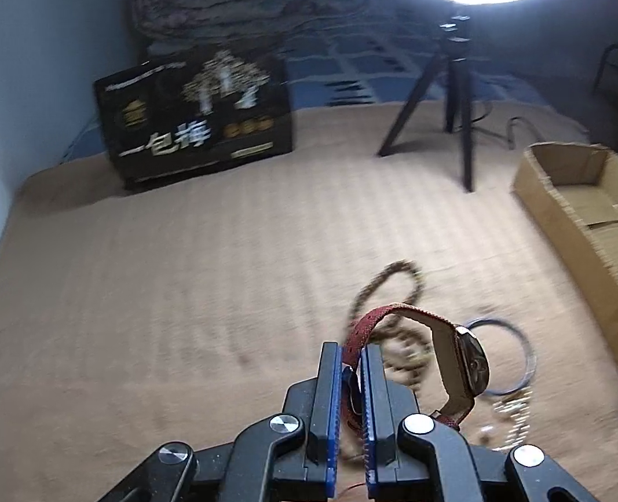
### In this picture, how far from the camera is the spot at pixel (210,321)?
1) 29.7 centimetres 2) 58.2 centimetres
1) 29.7 centimetres

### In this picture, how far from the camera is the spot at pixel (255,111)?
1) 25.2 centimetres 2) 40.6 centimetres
2) 40.6 centimetres

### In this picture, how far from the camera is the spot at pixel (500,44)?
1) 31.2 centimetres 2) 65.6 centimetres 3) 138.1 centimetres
3) 138.1 centimetres

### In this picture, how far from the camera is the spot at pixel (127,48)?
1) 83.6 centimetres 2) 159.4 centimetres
1) 83.6 centimetres

